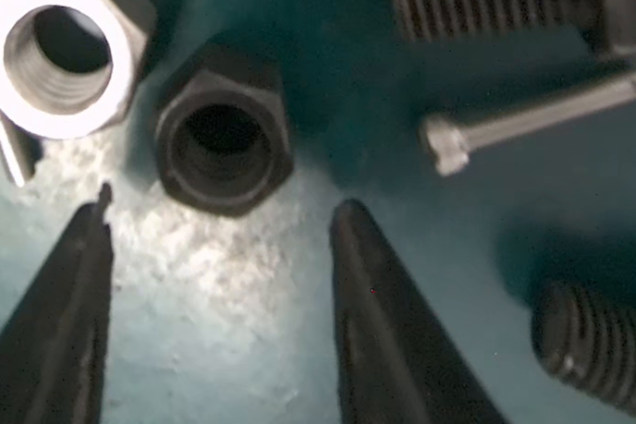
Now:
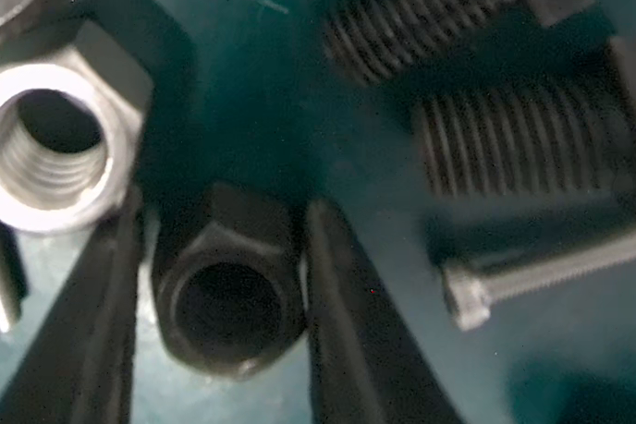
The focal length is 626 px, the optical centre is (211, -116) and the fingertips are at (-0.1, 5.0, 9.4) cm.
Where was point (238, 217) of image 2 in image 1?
[227, 66]
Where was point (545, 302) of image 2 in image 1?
[524, 155]
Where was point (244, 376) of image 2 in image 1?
[238, 212]
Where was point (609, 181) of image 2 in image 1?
[570, 13]
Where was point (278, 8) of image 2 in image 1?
out of view
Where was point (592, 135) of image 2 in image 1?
out of view
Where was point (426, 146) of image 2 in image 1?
out of view
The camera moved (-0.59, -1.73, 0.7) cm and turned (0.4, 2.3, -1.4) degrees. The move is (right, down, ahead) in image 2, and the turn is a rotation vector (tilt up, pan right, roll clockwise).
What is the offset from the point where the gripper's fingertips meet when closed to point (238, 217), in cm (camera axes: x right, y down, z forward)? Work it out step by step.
Same point in image 1: (227, 66)
Lens distortion: small
Without the rotation = (227, 66) rotated by (-0.4, -2.3, 1.4) degrees = (197, 71)
Parallax in y = 71 − 217 = -146 px
Pixels from centre = 71 − (-116) = 187 px
Depth = (focal length × move down − pixels from centre × move ahead) / parallax = (626 × (-1.73) − 187 × 0.7) / (-146) = (-1082.98 − 130.9) / (-146) = -1213.88 / (-146) = 8.3 cm
Right of the camera ≈ 0.3 cm
Down from the camera ≈ 4.1 cm
Offset = (right, down, depth) − fingertips = (0.3, 4.1, 8.3) − (-0.1, 5.0, 9.4) = (0.4, -0.9, -1.1) cm
Is that point where the fingertips would close? maybe
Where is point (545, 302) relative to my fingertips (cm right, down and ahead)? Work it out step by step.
Same point in image 1: (524, 155)
Lens distortion: small
Without the rotation = (524, 155) rotated by (-0.4, -2.3, 1.4) degrees = (487, 162)
Parallax in y = 162 − 302 = -140 px
Pixels from centre = 162 − (-116) = 278 px
Depth = (focal length × move down − pixels from centre × move ahead) / parallax = (626 × (-1.73) − 278 × 0.7) / (-140) = (-1082.98 − 194.6) / (-140) = -1277.58 / (-140) = 9.1 cm
Right of the camera ≈ 4.9 cm
Down from the camera ≈ 5.7 cm
Offset = (right, down, depth) − fingertips = (4.9, 5.7, 9.1) − (-0.1, 5.0, 9.4) = (5.0, 0.7, -0.3) cm
Is that point where the fingertips would close? maybe
